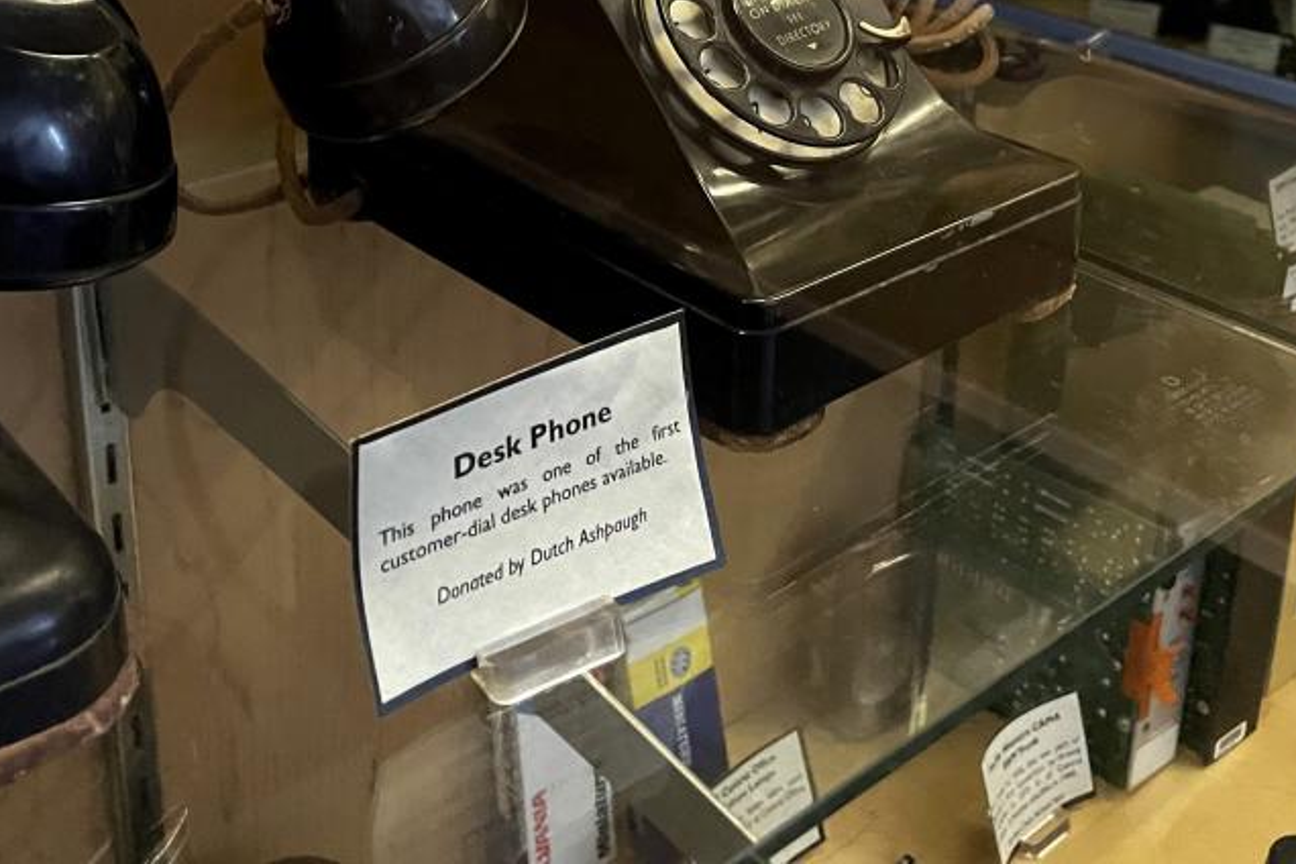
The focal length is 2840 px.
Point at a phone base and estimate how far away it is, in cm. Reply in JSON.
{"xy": [722, 331], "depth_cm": 74.0}
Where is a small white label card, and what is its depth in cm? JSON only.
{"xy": [528, 504], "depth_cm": 71.8}
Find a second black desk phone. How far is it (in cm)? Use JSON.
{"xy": [663, 82], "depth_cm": 78.2}
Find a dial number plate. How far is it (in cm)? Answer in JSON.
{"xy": [767, 35], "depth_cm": 80.8}
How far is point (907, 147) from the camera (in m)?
0.81
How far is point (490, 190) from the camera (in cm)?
79.2
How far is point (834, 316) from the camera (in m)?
0.75
